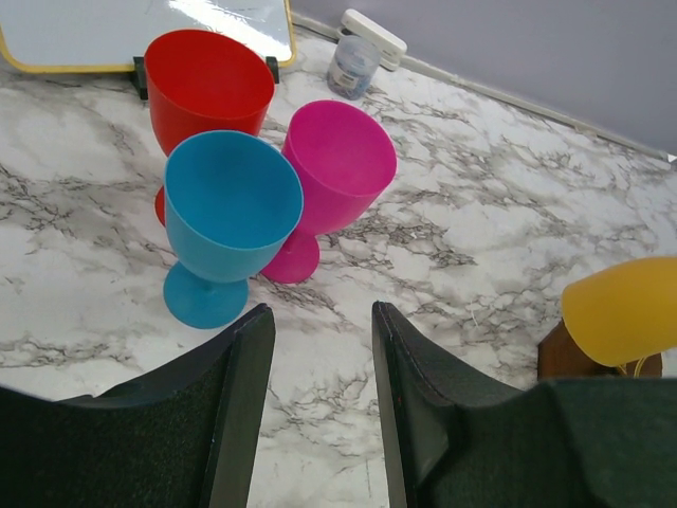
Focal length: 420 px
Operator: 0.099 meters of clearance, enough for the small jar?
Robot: Yes
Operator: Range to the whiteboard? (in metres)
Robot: About 0.380 meters
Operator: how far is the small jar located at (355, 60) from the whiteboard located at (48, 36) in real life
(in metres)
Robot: About 0.327 meters
